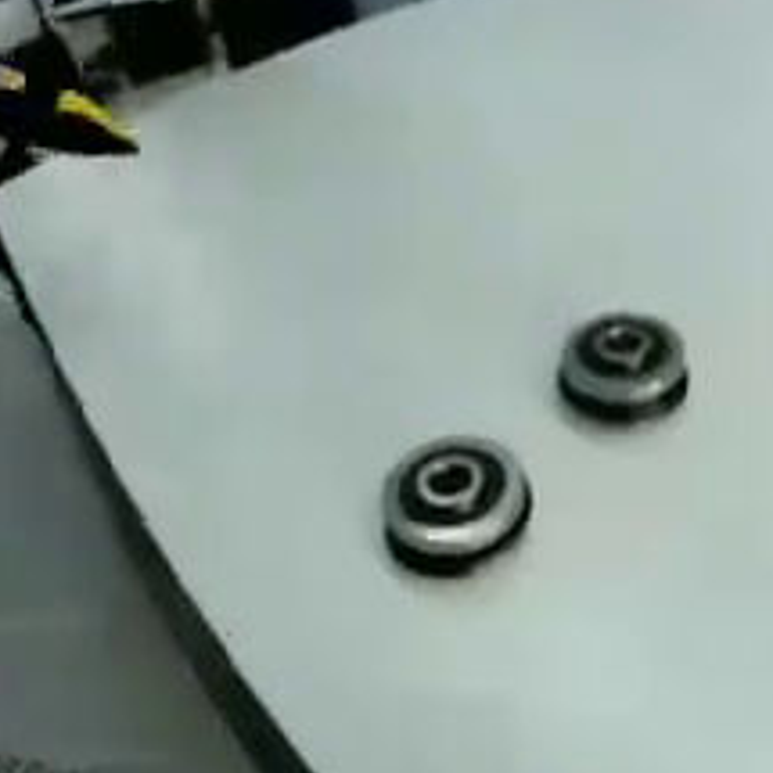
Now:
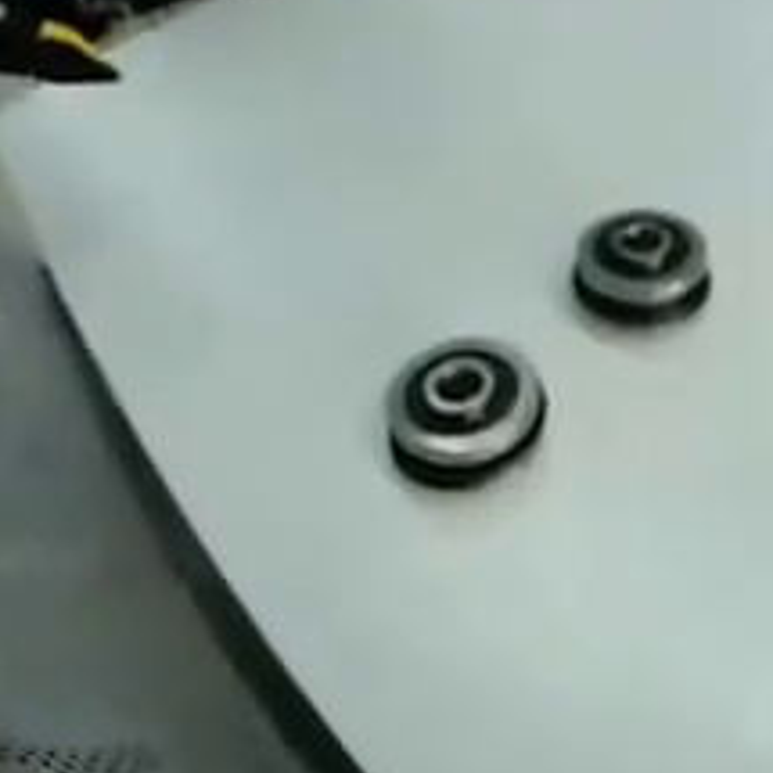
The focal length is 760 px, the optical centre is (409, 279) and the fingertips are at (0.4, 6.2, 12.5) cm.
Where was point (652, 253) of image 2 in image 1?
[632, 354]
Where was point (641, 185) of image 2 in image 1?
[623, 283]
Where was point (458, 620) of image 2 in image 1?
[452, 700]
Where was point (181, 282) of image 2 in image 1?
[182, 370]
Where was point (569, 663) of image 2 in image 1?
[558, 738]
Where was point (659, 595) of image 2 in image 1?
[642, 674]
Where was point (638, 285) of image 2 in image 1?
[618, 385]
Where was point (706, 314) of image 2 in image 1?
[685, 411]
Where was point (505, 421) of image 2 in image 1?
[493, 513]
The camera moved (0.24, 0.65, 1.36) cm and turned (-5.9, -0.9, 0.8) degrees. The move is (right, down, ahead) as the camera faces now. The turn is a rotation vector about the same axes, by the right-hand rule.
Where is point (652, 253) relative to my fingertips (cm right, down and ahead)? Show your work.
Same point in image 1: (632, 354)
Lens distortion: too large to triangulate
Depth ≈ 22.3 cm
Right of the camera ≈ 7.4 cm
Down from the camera ≈ -0.8 cm
From the fingertips = (right, down, depth) - fingertips = (7.4, -0.8, 22.3) - (0.4, 6.2, 12.5) = (7.0, -7.0, 9.8) cm
Would the fingertips close on that exact spot? no
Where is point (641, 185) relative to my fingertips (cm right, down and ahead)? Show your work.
Same point in image 1: (623, 283)
Lens distortion: too large to triangulate
Depth ≈ 28.7 cm
Right of the camera ≈ 9.1 cm
Down from the camera ≈ -3.7 cm
From the fingertips = (right, down, depth) - fingertips = (9.1, -3.7, 28.7) - (0.4, 6.2, 12.5) = (8.7, -9.9, 16.2) cm
Would the fingertips close on that exact spot? no
